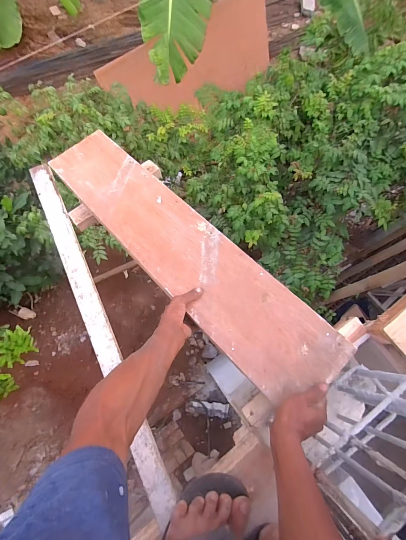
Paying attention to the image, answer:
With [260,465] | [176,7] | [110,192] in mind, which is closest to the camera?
[260,465]

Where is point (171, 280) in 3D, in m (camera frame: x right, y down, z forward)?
(-0.066, 0.022, 0.603)

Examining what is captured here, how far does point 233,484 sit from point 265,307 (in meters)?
0.293

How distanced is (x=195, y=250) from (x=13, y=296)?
201.0cm

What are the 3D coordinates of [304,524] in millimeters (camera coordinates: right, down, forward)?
(112, 282, 317)

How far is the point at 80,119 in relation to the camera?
1640mm

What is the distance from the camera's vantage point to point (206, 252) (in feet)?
2.037

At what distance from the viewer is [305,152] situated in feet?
5.862

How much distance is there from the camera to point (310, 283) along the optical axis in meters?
1.810

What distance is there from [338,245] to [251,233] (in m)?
0.593

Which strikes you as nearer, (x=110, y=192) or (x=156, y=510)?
(x=156, y=510)

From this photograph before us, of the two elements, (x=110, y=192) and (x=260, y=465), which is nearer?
(x=260, y=465)

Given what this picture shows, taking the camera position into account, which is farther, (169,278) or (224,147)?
(224,147)

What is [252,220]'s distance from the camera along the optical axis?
5.177 feet

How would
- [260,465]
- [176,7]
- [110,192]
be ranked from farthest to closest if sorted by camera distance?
[176,7], [110,192], [260,465]

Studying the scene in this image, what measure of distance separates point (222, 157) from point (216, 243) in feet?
4.241

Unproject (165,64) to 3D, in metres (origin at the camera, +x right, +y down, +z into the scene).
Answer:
(-0.204, -1.124, 1.566)

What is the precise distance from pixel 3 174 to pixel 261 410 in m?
2.381

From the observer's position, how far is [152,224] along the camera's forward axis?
26.46 inches

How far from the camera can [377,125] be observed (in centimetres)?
161.1

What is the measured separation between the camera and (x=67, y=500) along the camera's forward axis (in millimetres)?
204

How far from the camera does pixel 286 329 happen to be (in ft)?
1.761

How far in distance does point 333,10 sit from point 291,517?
225.0 centimetres
